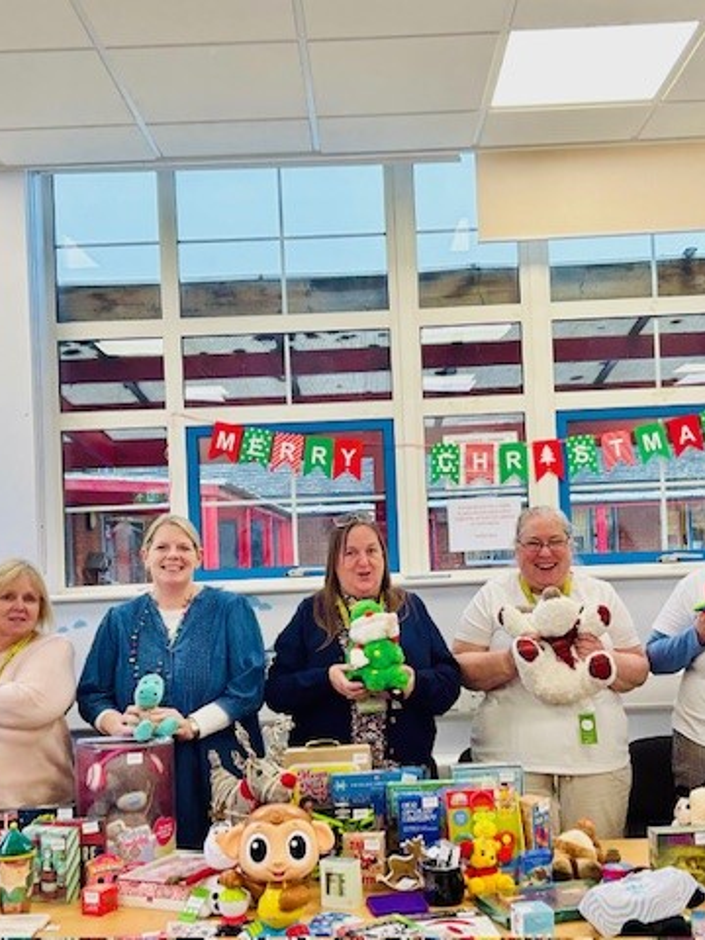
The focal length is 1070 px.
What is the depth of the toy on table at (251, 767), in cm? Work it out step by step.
Edges: (236, 723), (236, 821)
True size ≈ 22.1 cm
Size in pixels = 821 - 723 = 98 px
Distance from the camera = focal length × true size / size in pixels = 1070 × 22.1 / 98 = 241.3 cm
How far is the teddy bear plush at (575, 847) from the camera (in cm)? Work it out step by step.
Edges: (582, 823), (582, 879)
True size ≈ 12.4 cm
Size in pixels = 879 - 823 = 56 px
Distance from the camera = focal length × true size / size in pixels = 1070 × 12.4 / 56 = 236.9 cm
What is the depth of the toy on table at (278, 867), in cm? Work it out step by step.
Edges: (206, 845), (335, 845)
True size ≈ 26.0 cm
Size in pixels = 335 - 206 = 129 px
Distance from the camera = focal length × true size / size in pixels = 1070 × 26.0 / 129 = 215.7 cm
